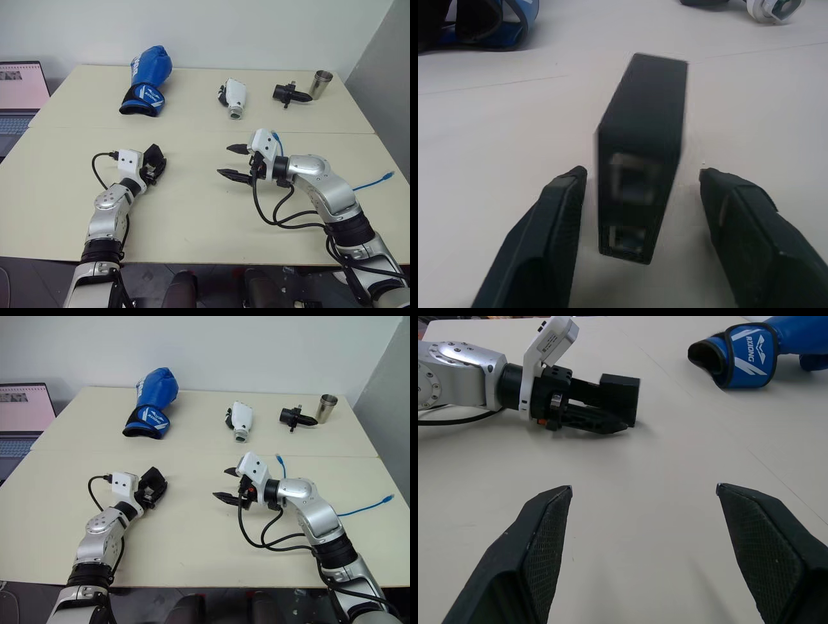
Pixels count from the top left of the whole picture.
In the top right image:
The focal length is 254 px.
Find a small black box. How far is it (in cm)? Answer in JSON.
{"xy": [642, 155], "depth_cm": 6.3}
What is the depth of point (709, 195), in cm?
9.4
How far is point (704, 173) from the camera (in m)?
0.10
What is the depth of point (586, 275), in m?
0.09
